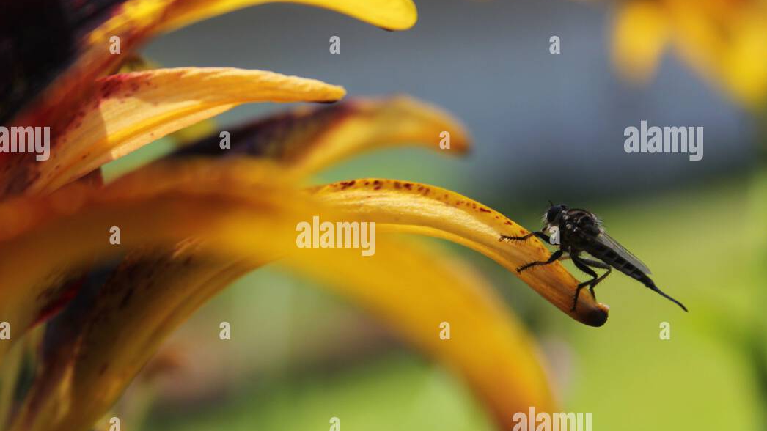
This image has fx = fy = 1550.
the robber fly length estimate: 1.9 cm
the robber fly range from camera: 14.8 cm
